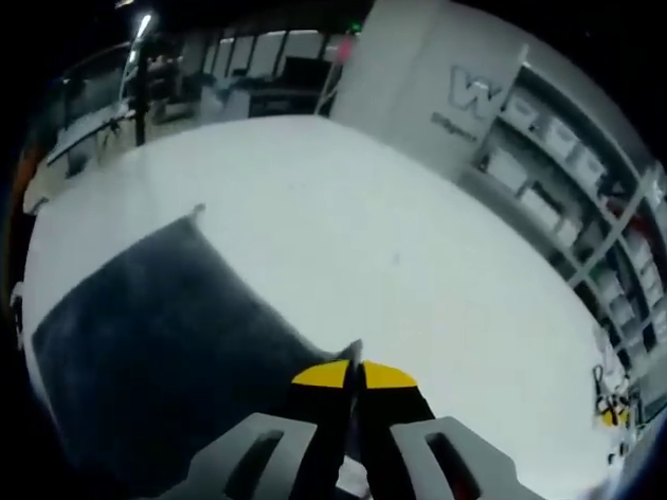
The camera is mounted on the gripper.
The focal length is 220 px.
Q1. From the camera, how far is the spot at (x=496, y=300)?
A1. 323mm.

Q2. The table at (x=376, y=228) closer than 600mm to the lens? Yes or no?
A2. Yes.

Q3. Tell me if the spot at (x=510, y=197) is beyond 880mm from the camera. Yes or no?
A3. Yes.

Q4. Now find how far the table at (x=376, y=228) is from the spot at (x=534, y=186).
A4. 2406mm.

